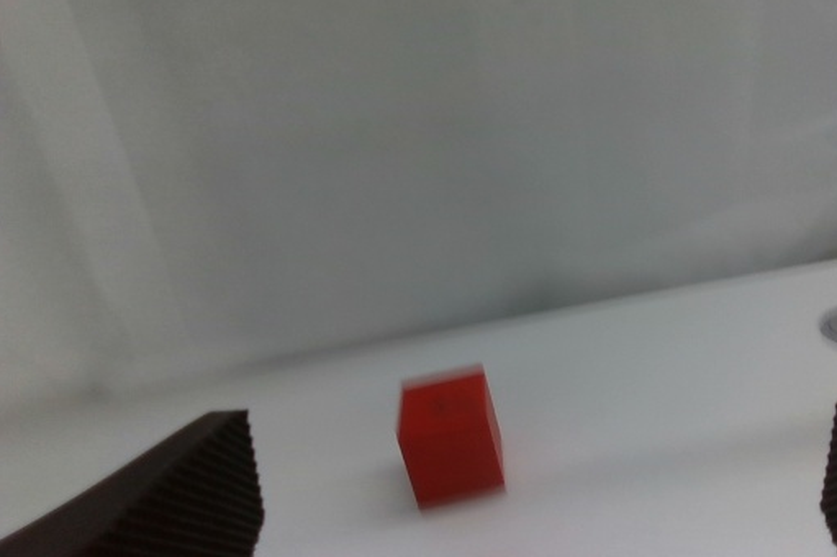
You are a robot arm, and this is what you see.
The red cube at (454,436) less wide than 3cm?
no

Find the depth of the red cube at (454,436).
16in

